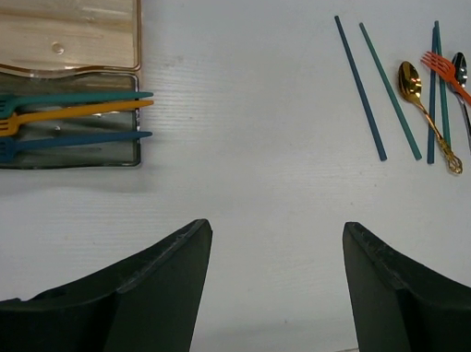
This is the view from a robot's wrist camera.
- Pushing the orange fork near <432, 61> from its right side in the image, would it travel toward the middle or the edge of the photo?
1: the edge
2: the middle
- 2
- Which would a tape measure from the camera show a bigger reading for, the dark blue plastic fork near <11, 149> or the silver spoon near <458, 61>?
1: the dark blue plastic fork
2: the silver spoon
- 2
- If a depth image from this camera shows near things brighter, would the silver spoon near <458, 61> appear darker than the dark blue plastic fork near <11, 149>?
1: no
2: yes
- 2
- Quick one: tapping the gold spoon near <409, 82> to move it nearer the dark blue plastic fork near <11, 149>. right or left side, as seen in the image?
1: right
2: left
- 1
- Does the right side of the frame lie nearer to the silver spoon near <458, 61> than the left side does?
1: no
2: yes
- 2
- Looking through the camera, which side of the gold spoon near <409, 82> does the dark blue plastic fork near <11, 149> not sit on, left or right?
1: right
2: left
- 1
